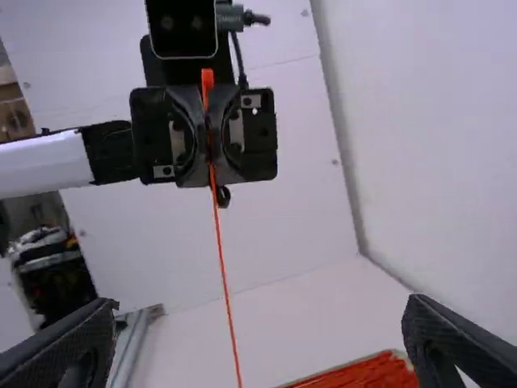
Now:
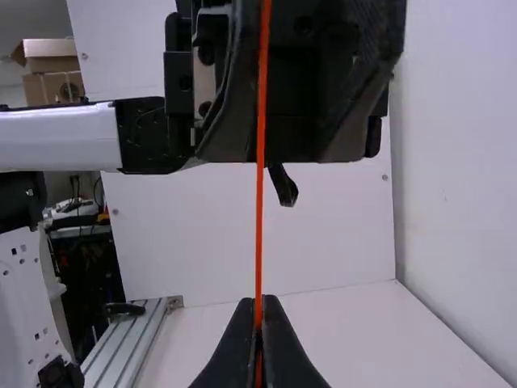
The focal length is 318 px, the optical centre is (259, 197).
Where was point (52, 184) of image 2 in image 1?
[14, 216]
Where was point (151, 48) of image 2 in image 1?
[94, 70]
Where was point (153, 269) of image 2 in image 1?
[130, 283]
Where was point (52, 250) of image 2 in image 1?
[23, 285]
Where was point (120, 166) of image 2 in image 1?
moved
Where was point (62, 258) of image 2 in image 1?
[35, 291]
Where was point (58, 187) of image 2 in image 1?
[20, 220]
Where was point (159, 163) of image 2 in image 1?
moved
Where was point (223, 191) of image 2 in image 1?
[186, 197]
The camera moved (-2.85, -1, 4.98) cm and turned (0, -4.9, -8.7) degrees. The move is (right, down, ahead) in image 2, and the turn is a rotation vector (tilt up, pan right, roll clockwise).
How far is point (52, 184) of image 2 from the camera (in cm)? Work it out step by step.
Match in image 1: (14, 216)
Lens distortion: small
Without the rotation = (14, 216) rotated by (0, 4.9, 8.7) degrees = (55, 182)
Disparity in x = 55 - 52 = 3 px, too small to triangulate
Estimated depth ≈ 164.9 cm
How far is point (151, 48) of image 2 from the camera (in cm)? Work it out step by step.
Match in image 1: (94, 70)
Lens distortion: small
Without the rotation = (94, 70) rotated by (0, 4.9, 8.7) degrees = (147, 54)
Disparity in y = 54 - 48 = 6 px, too small to triangulate
Estimated depth ≈ 77.5 cm
